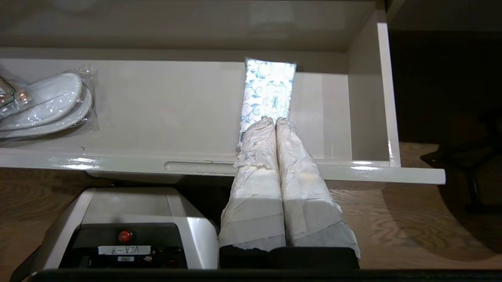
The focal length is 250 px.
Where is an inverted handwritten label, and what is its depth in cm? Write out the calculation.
Position in the image: (123, 250)
Edge pixels: (98, 250), (150, 250)
Span in pixels = 150 - 98 = 52 px
Physical span ~ 13.2 cm
Depth = focal length * physical span / span in pixels = 250 * 13.2 / 52 = 63.5 cm
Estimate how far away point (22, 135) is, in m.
0.519
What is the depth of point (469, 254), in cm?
85.6
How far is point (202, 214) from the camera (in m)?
0.642
